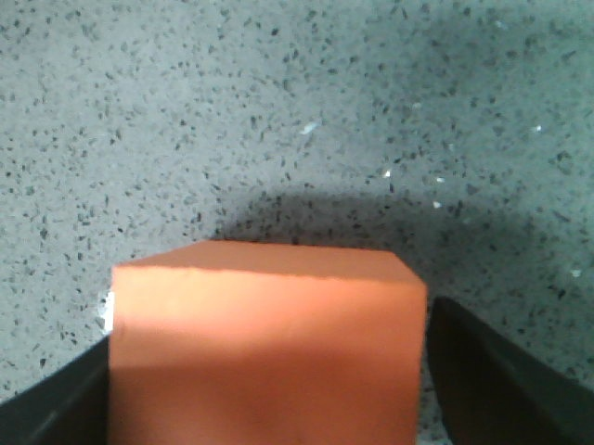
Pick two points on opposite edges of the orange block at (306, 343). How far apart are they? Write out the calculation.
Actual size: about 5.8 cm
Endpoints: (109, 343), (423, 343)
Apparent size = 423 - 109 = 314 px
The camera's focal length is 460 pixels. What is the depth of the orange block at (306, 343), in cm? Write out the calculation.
Distance = focal length * actual size / apparent size = 460 * 5.8 / 314 = 8.5 cm
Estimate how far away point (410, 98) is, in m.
0.14
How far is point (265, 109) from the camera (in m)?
0.15
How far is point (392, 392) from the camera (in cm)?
8.3
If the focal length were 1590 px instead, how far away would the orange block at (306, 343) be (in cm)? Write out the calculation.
Distance = focal length * actual size / apparent size = 1590 * 5.8 / 314 = 29.4 cm
